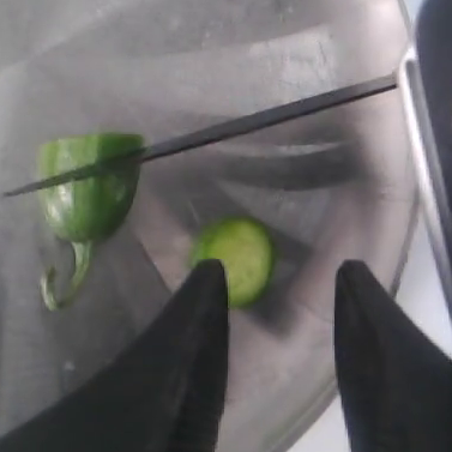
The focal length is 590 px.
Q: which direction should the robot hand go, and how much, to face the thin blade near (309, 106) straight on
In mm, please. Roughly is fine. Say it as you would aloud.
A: Ten millimetres right; thirteen millimetres up
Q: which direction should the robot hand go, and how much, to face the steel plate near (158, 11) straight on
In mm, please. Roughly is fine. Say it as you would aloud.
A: Forty millimetres left; forty-five millimetres up
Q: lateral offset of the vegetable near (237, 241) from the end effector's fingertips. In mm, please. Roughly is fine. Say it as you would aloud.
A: Thirteen millimetres left
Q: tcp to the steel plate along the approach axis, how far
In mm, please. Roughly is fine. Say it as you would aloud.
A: Ninety-seven millimetres
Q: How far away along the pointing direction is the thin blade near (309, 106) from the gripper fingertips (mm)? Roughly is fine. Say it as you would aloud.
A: Ninety-seven millimetres
